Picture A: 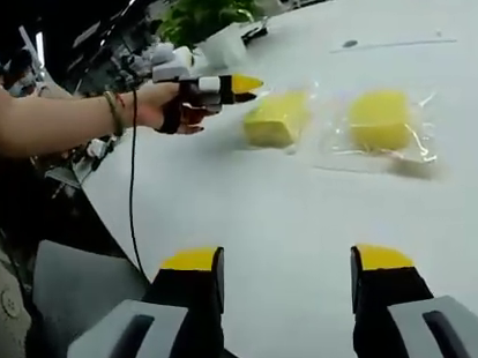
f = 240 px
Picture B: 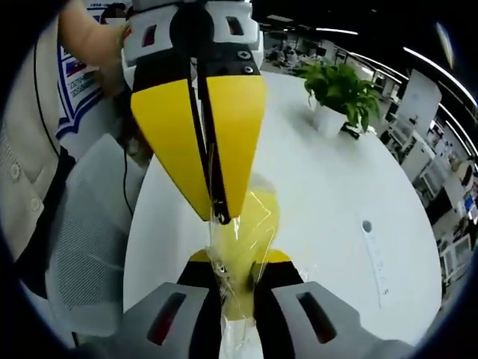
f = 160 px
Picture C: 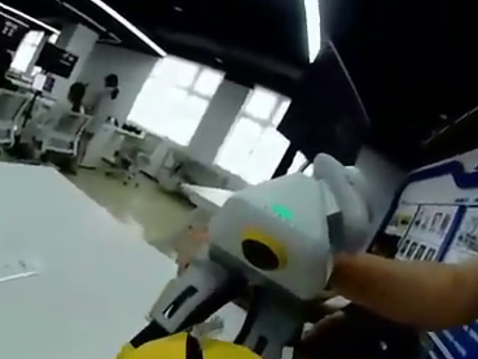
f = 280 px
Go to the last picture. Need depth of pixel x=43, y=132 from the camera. around 236.6 cm
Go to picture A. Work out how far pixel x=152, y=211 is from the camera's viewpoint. around 43.9 cm
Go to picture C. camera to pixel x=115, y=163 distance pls around 452.8 cm
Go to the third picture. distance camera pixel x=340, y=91 around 90.0 cm
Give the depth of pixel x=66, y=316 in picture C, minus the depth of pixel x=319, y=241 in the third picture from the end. 14.2 cm
